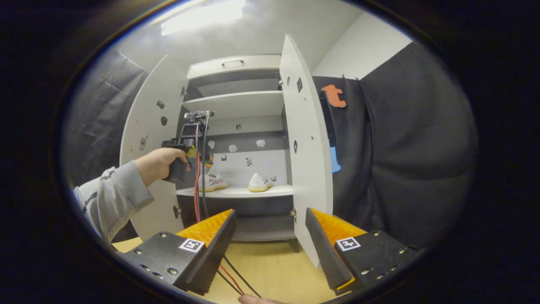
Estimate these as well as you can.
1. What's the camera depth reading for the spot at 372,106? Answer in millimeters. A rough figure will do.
864 mm
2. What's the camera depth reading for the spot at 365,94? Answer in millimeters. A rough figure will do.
911 mm
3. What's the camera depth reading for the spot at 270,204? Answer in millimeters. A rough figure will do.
681 mm
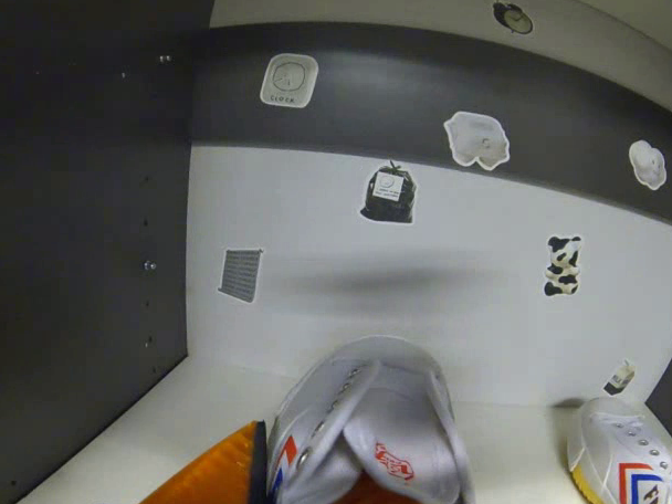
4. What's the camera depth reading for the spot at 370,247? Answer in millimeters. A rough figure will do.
261 mm
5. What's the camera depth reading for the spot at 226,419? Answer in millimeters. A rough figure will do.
216 mm
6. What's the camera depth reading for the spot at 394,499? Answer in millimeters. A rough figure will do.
84 mm
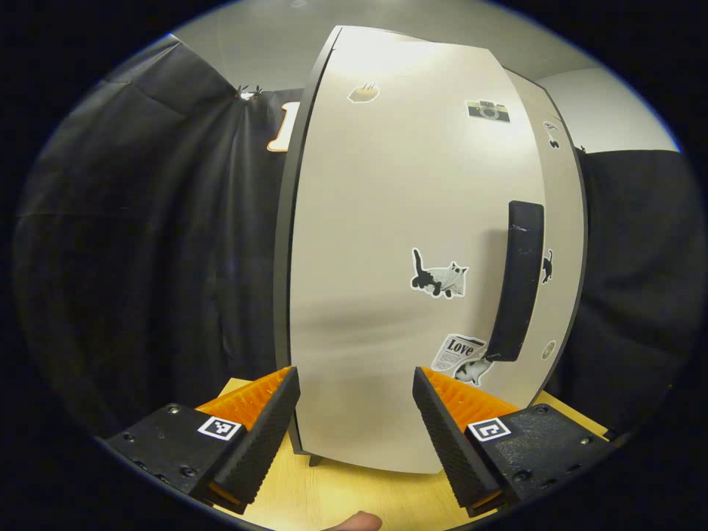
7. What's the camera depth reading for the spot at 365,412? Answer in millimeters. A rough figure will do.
274 mm
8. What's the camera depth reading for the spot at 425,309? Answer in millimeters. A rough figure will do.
255 mm
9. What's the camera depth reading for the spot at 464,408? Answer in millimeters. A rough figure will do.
84 mm
